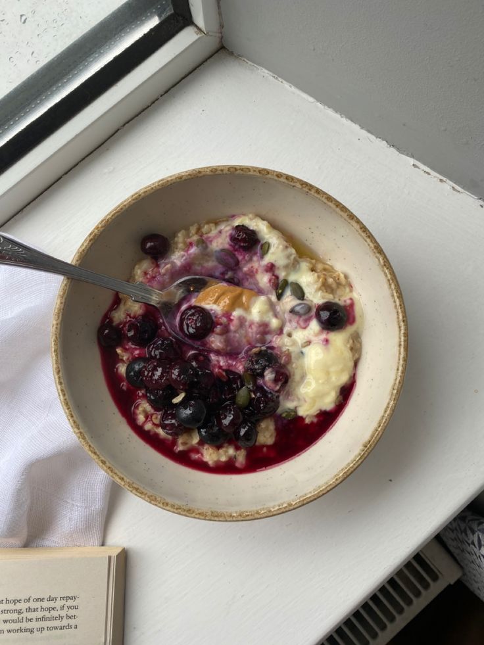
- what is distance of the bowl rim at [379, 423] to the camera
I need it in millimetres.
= 425
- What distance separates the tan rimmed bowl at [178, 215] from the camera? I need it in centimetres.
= 46.3
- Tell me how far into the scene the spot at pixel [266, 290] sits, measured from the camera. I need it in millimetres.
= 456
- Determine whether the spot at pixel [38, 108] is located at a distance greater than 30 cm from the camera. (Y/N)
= Y
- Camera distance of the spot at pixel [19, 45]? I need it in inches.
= 19.0
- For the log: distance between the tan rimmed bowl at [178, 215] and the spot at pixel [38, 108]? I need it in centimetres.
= 10.1
